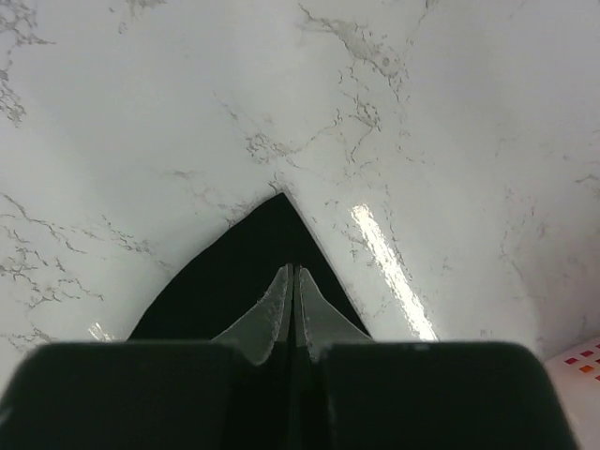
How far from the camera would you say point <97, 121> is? 22.5 cm
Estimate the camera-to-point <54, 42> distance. 21.7 cm
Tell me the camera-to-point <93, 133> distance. 22.7 cm
